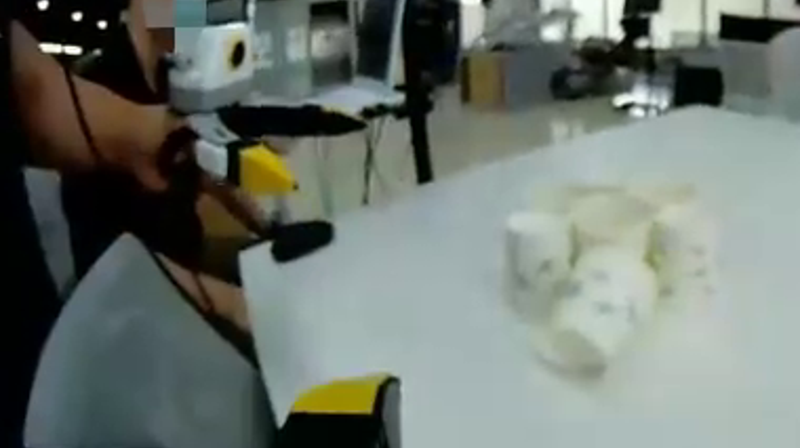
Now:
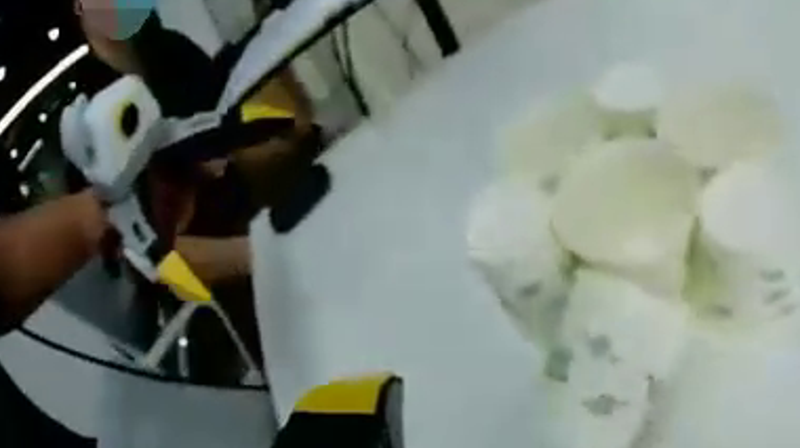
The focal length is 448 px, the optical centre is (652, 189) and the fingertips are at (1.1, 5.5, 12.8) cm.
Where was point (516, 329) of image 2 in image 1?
[519, 318]
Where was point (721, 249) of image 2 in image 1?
[671, 233]
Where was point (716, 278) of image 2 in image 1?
[666, 259]
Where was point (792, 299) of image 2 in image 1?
[711, 282]
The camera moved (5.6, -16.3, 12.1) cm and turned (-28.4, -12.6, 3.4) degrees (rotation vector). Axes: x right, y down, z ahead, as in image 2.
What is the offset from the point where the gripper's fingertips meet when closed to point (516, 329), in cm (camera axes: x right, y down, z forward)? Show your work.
Same point in image 1: (519, 318)
Lens distortion: small
Corrected for the turn = (519, 318) rotated by (28.4, 12.6, -3.4) degrees = (625, 94)
Parallax in y = 94 - 329 = -235 px
Pixels from centre = 94 - 189 = -95 px
Depth = (focal length * move down - pixels from centre * move ahead) / parallax = (448 * (-16.3) - (-95) * 12.1) / (-235) = (-7302.4 - (-1149.5)) / (-235) = -6152.9 / (-235) = 26.2 cm
Right of the camera ≈ -8.5 cm
Down from the camera ≈ 8.8 cm
From the fingertips = (right, down, depth) - fingertips = (-8.5, 8.8, 26.2) - (1.1, 5.5, 12.8) = (-9.6, 3.3, 13.4) cm
Between the fingers? no
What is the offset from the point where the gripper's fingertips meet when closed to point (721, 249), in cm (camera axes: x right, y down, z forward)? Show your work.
Same point in image 1: (671, 233)
Lens distortion: small
Corrected for the turn = (671, 233) rotated by (28.4, 12.6, -3.4) degrees = (776, -8)
Parallax in y = -8 - 249 = -257 px
Pixels from centre = -8 - 189 = -197 px
Depth = (focal length * move down - pixels from centre * move ahead) / parallax = (448 * (-16.3) - (-197) * 12.1) / (-257) = (-7302.4 - (-2383.7)) / (-257) = -4918.7 / (-257) = 19.1 cm
Right of the camera = (x - centre x) * depth / focal length = (721 - 652) * 19.1 / 448 = 2.9 cm
Down from the camera = (y - centre y) * depth / focal length = (249 - 189) * 19.1 / 448 = 2.6 cm
From the fingertips = (right, down, depth) - fingertips = (2.9, 2.6, 19.1) - (1.1, 5.5, 12.8) = (1.8, -2.9, 6.3) cm
Between the fingers? no
